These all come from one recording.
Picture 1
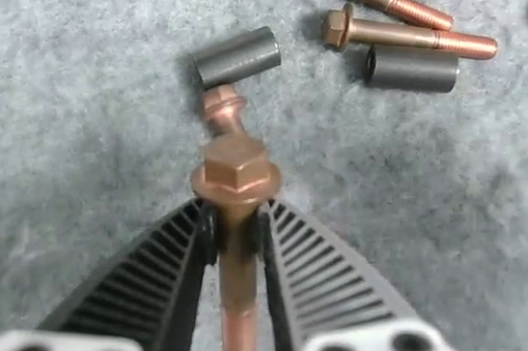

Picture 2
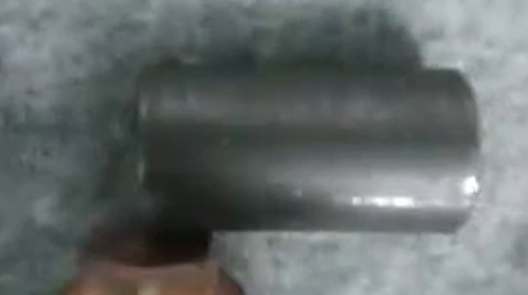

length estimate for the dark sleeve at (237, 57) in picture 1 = 3 cm.
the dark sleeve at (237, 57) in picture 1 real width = 2 cm.
